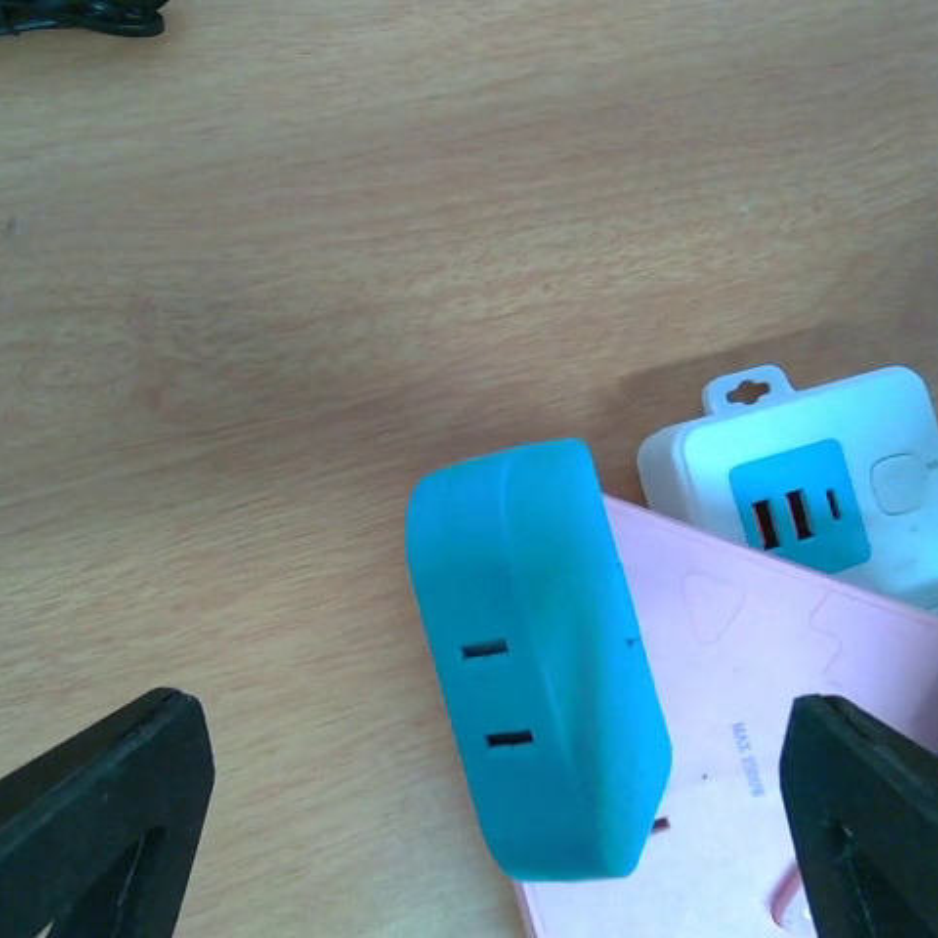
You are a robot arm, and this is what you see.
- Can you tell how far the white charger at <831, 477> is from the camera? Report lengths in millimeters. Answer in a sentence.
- The photo places the white charger at <831, 477> at a depth of 200 mm.
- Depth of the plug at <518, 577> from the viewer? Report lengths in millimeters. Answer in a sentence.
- The estimated depth of the plug at <518, 577> from the camera is 114 mm.
